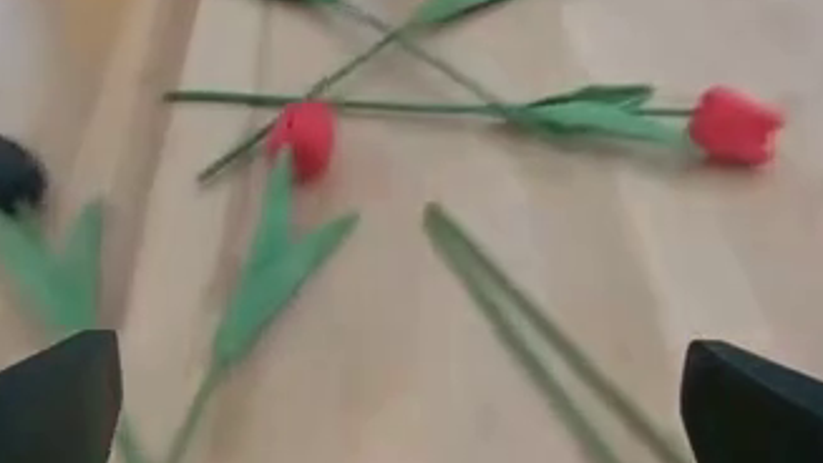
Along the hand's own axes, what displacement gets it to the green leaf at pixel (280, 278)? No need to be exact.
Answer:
Left: 3 centimeters, down: 9 centimeters and forward: 23 centimeters.
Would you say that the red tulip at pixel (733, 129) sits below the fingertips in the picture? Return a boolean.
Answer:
False.
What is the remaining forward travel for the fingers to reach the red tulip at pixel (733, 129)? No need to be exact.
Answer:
31 centimeters.
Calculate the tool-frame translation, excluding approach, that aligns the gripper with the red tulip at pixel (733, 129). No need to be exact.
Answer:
Right: 19 centimeters and down: 5 centimeters.
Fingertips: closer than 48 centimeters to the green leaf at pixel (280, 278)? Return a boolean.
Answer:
True
